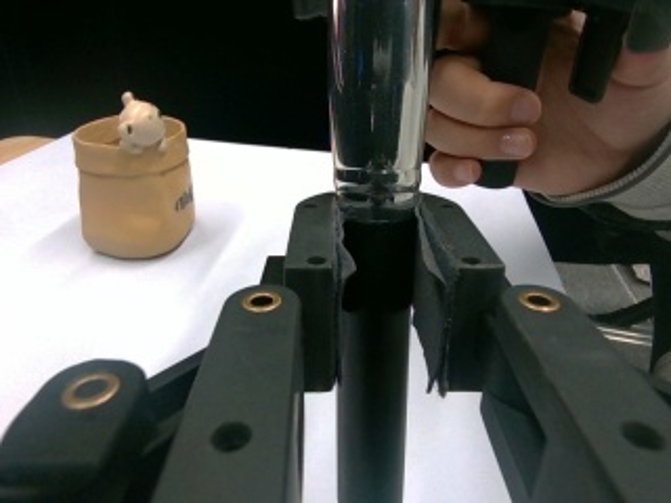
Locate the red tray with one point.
No red tray in view.
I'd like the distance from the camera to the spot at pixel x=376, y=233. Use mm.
94
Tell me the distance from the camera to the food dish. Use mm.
Not in frame.
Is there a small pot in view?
Yes.
